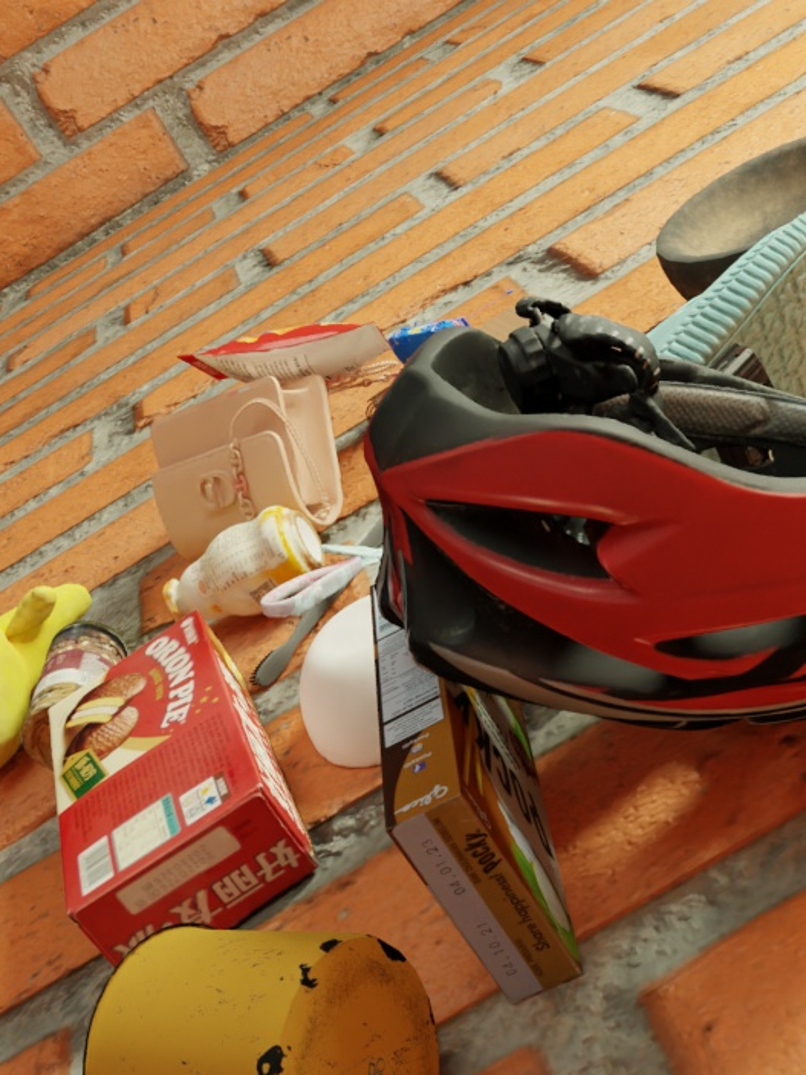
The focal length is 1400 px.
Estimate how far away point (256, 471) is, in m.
1.015
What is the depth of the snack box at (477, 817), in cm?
60.9
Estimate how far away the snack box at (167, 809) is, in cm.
77.9
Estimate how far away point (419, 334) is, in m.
1.090
